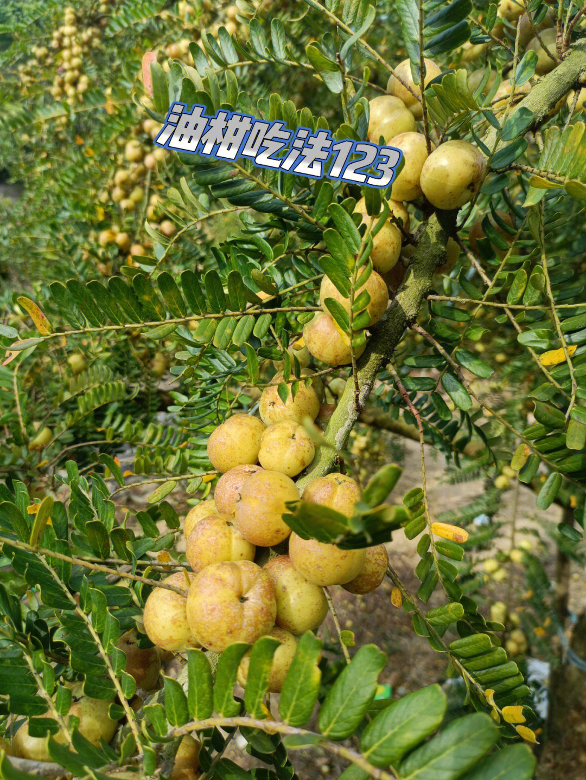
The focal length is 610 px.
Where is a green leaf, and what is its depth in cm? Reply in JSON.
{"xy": [301, 682], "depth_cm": 13.7}
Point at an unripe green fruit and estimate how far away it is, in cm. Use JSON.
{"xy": [452, 175], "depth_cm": 18.8}
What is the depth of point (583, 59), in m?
0.208
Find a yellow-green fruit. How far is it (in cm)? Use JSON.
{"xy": [231, 604], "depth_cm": 16.3}
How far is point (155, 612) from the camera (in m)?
0.181
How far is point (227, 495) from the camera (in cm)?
19.6
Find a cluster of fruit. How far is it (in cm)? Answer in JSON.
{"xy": [255, 527], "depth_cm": 17.9}
